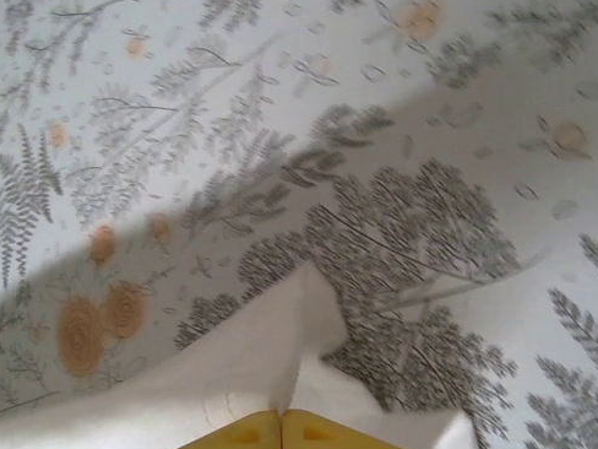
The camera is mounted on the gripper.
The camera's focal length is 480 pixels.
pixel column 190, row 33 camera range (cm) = 23
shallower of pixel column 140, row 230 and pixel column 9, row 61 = pixel column 140, row 230
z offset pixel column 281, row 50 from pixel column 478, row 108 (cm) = 4
